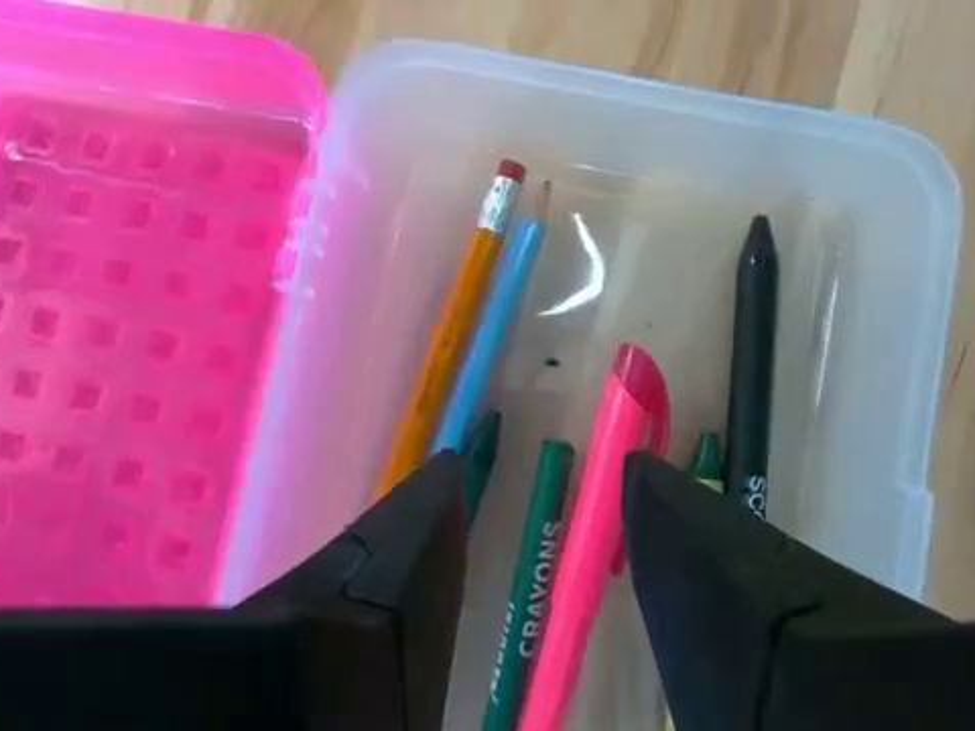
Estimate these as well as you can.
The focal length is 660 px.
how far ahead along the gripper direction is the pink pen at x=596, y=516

Estimated 1.6 in.

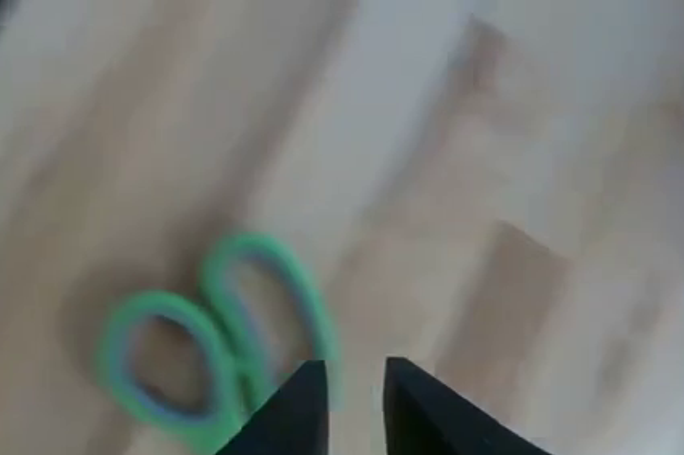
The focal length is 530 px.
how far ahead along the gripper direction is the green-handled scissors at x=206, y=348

Estimated 2.1 in.

